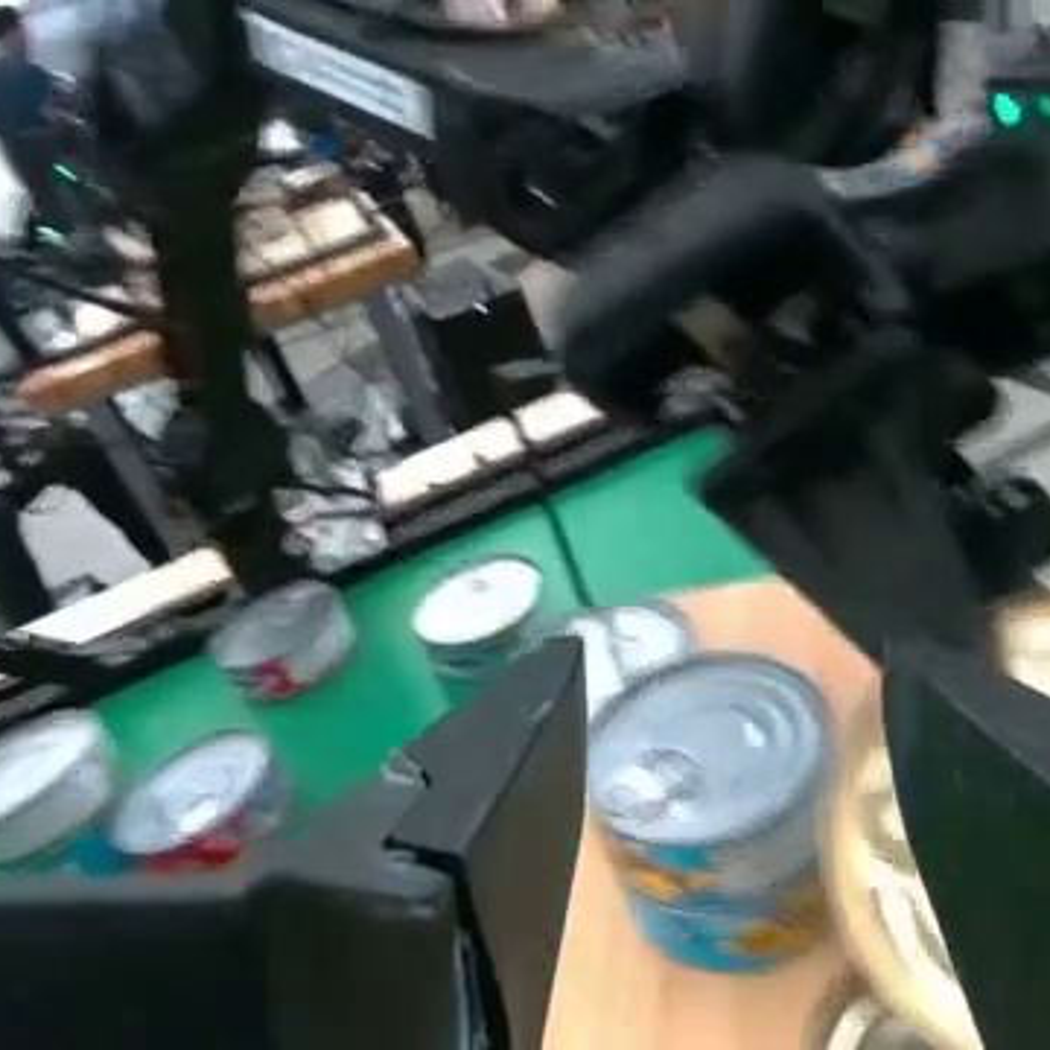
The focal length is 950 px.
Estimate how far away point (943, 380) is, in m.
0.209
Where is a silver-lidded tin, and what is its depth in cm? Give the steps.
Pixel: (281, 643)
Edges: (232, 678), (343, 603)
Size in pixels = √((343 − 232)² + (678 − 603)²) = 134 px
Physical size ≈ 8.4 cm
Distance from the camera = focal length × physical size / size in pixels = 950 × 8.4 / 134 = 59.6 cm
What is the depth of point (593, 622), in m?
0.448
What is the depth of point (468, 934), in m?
0.064
